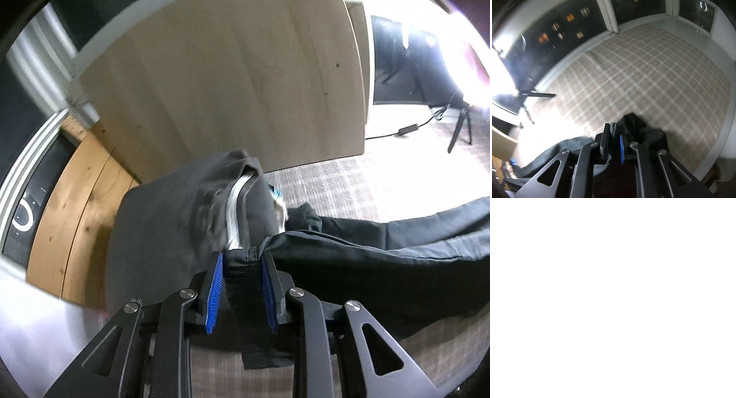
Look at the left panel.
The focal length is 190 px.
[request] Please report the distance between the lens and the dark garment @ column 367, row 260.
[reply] 10.7 centimetres.
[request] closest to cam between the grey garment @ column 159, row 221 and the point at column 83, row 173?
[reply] The grey garment @ column 159, row 221.
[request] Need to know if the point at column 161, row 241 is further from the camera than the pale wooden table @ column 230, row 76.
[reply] No.
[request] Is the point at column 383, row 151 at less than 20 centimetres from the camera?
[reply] No.
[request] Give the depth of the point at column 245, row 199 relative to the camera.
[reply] 22.2 centimetres.
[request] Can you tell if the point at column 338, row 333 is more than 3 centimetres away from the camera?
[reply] Yes.
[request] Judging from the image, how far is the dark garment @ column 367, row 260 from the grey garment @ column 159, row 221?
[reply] 23.6 centimetres.
